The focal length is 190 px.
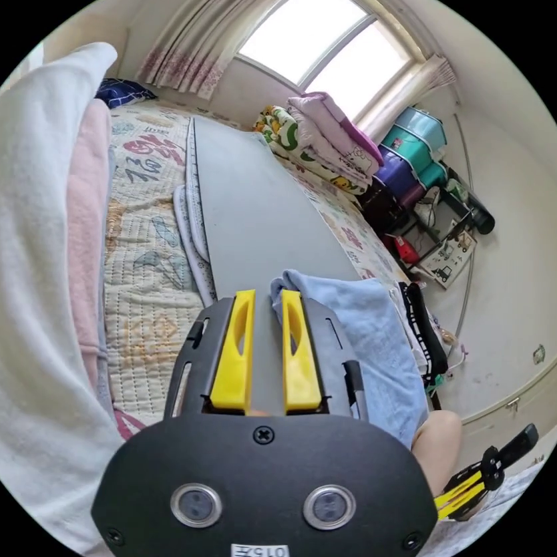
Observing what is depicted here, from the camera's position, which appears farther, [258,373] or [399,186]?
[399,186]

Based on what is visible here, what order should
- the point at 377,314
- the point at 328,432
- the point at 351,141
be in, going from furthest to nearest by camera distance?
the point at 351,141 → the point at 377,314 → the point at 328,432

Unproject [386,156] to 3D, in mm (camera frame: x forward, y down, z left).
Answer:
(1626, -1336, -1188)

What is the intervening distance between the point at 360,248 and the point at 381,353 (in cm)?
66.3

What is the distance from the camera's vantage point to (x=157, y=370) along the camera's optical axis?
6.58 inches

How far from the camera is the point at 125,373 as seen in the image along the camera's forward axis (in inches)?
5.64

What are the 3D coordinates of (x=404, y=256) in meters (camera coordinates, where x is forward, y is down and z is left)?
(1.846, -0.255, -1.413)

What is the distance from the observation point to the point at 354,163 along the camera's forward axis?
1257 millimetres

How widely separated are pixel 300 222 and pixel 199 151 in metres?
0.414

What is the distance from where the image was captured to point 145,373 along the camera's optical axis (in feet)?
0.515

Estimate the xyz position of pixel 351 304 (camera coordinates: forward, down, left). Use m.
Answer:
(0.320, 0.045, -0.131)

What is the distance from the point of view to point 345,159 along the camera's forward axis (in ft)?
4.028

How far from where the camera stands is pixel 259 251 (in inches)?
14.05

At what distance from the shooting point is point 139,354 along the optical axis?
0.163 meters

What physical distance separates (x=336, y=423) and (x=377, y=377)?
11.90 inches

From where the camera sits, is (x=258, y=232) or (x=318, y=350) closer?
(x=318, y=350)

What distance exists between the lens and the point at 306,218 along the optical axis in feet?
1.983

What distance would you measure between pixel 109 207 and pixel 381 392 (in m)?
0.579

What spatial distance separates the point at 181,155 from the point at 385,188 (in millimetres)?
1903

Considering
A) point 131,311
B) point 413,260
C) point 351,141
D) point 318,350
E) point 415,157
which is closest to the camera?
point 318,350

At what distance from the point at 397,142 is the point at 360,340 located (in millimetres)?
2339

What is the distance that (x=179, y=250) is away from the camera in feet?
0.920

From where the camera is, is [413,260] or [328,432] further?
[413,260]
